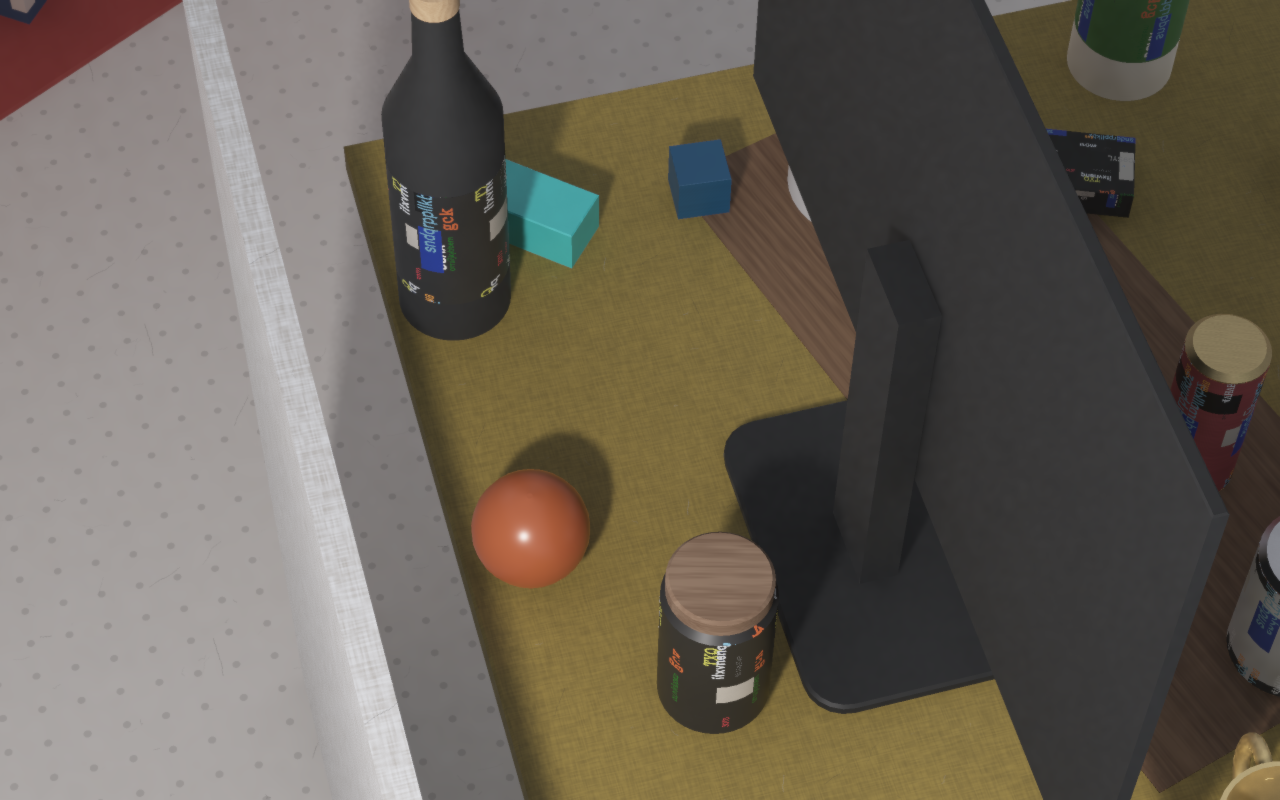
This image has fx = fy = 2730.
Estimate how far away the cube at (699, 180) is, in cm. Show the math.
Real span ≈ 5.0 cm
Opposite edges: (694, 143), (705, 215)
Span in the image = √((705 - 694)² + (215 - 143)²) = 73 px
Distance = focal length · real span / span in the image = 2730 · 5.0 / 73 = 187.0 cm
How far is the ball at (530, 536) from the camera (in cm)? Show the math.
Real span ≈ 7.3 cm
Opposite edges: (530, 469), (530, 587)
Span in the image = 587 - 469 = 118 px
Distance = focal length · real span / span in the image = 2730 · 7.3 / 118 = 168.9 cm
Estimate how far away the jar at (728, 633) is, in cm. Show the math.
Real span ≈ 6.7 cm
Opposite edges: (659, 629), (774, 636)
Span in the image = √((774 - 659)² + (636 - 629)²) = 115 px
Distance = focal length · real span / span in the image = 2730 · 6.7 / 115 = 159.1 cm
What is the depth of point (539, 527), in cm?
166.5
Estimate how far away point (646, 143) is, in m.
1.933
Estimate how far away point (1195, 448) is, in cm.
118.6
